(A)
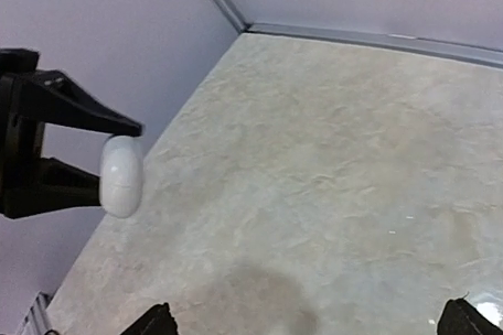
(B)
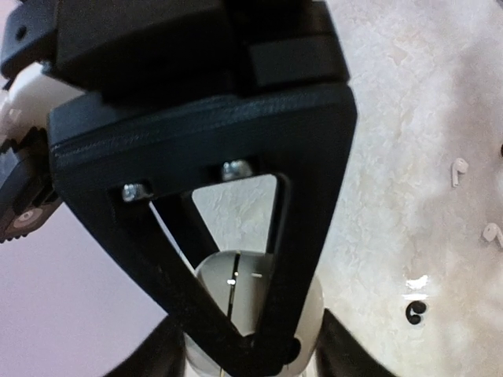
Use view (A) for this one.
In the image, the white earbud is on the left.
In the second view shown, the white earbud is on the right.
